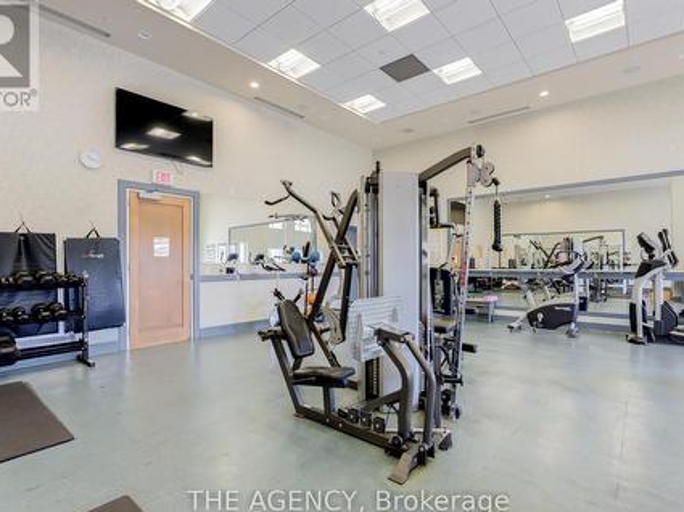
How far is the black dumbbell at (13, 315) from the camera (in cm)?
409.8
